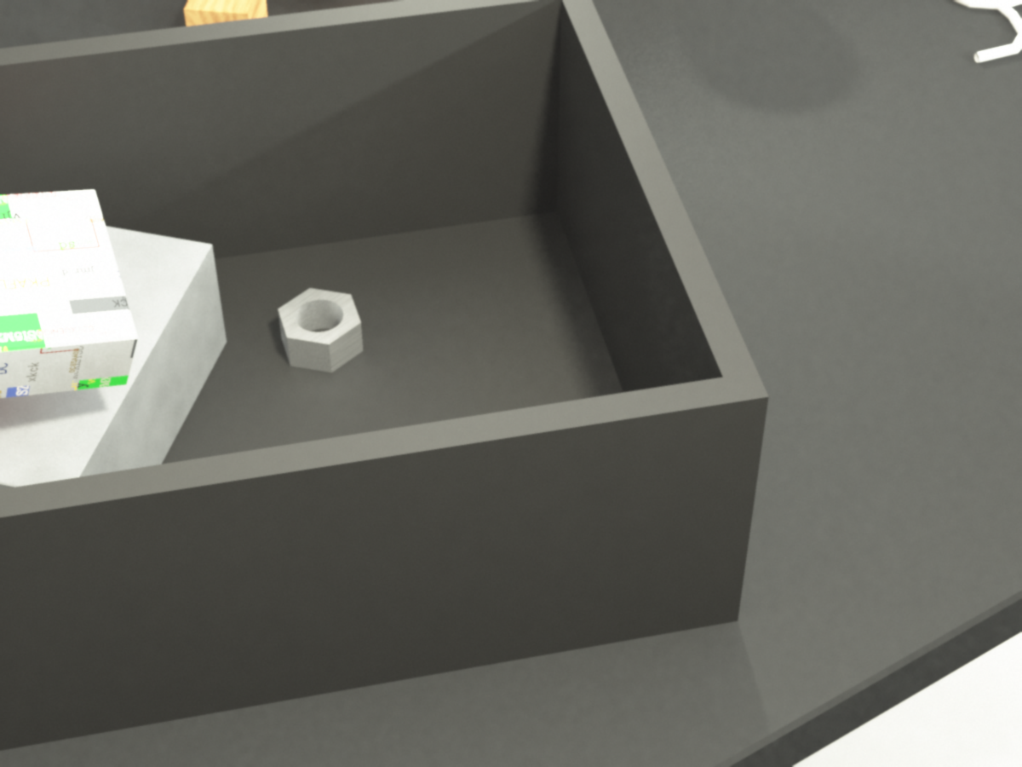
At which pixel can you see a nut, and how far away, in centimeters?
(320,316), 80.6 centimeters

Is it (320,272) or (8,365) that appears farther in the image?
(320,272)

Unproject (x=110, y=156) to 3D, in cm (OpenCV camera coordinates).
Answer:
(-17.2, -9.7, 79.3)

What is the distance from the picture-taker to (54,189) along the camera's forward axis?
79.9cm

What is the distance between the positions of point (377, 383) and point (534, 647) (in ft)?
0.513

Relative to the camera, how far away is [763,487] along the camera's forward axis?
74.8cm

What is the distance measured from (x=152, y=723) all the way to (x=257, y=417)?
153mm

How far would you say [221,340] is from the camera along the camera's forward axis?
0.798 metres

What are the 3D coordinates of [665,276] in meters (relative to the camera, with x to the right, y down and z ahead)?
(0.057, -0.039, 0.680)

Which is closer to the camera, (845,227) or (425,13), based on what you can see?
(425,13)

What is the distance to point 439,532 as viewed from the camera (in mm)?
627

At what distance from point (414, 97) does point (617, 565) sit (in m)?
0.252

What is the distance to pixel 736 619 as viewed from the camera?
2.292ft

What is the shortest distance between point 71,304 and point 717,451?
0.231 metres

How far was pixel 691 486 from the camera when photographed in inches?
25.15

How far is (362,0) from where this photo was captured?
1001 millimetres

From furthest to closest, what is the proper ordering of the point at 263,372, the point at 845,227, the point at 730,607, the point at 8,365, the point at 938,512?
1. the point at 845,227
2. the point at 263,372
3. the point at 938,512
4. the point at 730,607
5. the point at 8,365

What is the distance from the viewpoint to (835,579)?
71.4cm
